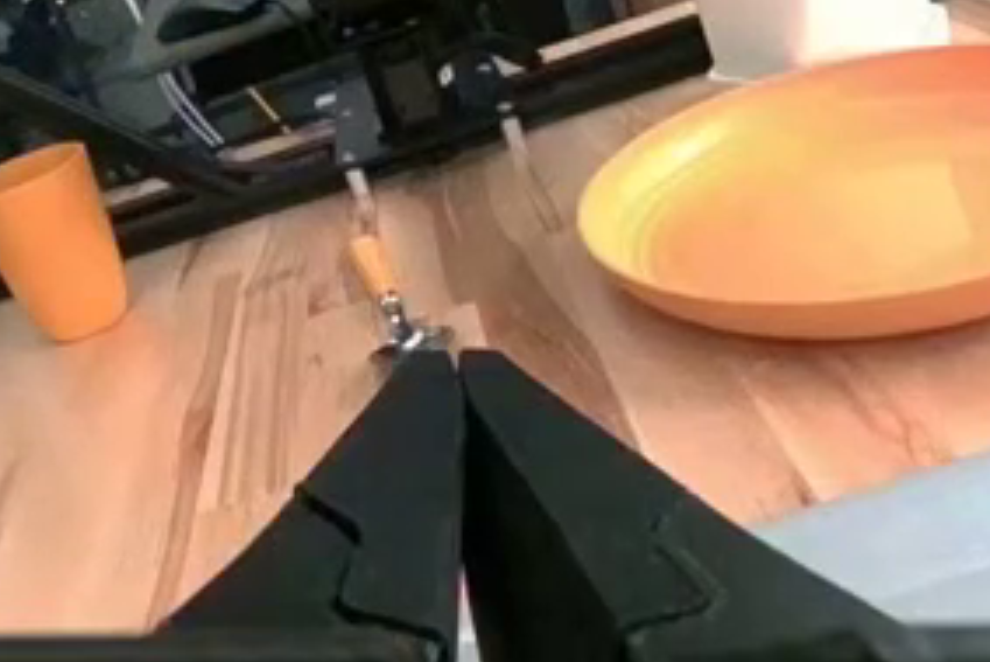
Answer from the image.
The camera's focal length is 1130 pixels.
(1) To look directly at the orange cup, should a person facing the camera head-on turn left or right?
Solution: right
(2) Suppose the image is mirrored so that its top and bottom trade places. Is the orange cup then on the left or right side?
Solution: left
